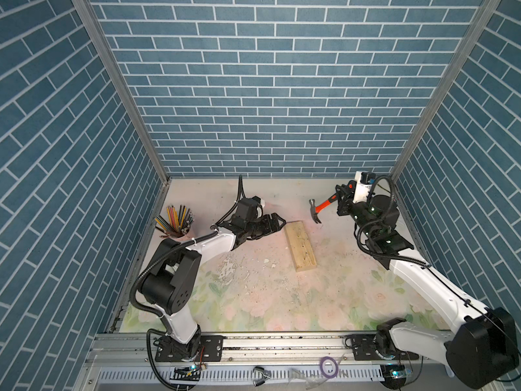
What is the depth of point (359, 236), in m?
0.637
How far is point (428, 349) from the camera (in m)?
0.531
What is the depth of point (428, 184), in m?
1.004
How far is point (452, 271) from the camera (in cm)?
87.8
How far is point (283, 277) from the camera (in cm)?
90.4
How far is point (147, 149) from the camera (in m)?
1.100
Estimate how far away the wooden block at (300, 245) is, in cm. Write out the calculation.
Edge pixels: (293, 221), (306, 269)
Physical span ≈ 20.5 cm
Span in pixels = sqrt((306 - 293)^2 + (269 - 221)^2) = 50 px
Focal length ≈ 240 px
Depth = focal length * physical span / span in pixels = 240 * 20.5 / 50 = 98.4 cm
